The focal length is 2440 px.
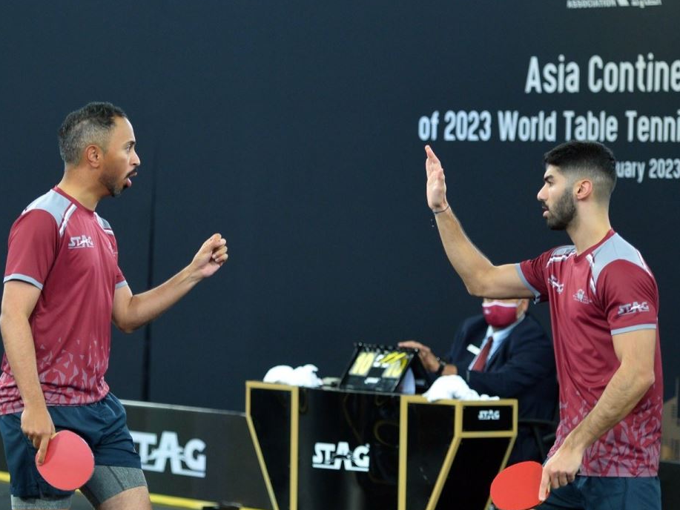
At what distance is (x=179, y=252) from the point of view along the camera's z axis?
15162 millimetres

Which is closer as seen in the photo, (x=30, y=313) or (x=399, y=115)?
(x=30, y=313)

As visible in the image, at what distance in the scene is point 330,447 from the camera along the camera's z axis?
10.8 metres

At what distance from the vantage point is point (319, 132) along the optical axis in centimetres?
1414

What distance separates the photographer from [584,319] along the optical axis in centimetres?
708

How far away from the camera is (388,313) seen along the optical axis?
1364 cm

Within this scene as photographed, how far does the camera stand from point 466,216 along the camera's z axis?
515 inches

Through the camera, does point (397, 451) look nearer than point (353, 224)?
Yes

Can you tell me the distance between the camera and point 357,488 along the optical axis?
1065 centimetres

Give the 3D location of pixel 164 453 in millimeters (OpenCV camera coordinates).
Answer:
(-1049, 1184, 14549)

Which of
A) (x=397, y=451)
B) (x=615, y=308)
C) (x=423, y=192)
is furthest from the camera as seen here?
(x=423, y=192)

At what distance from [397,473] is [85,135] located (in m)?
3.35

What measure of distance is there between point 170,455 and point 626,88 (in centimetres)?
394

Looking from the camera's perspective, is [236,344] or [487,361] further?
[236,344]

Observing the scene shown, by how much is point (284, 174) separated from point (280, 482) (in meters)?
3.53

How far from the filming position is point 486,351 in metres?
11.8

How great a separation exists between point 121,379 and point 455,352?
3937 millimetres

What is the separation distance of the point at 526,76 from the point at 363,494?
3036 millimetres

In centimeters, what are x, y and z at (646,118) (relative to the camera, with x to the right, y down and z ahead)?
(150, -67, 1201)

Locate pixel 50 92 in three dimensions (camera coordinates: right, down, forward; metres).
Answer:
(-1.92, -1.08, 16.11)

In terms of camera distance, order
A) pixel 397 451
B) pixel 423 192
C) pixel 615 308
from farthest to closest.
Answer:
pixel 423 192 → pixel 397 451 → pixel 615 308

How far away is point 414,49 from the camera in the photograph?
1351 centimetres

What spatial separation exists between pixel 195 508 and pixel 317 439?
3408mm
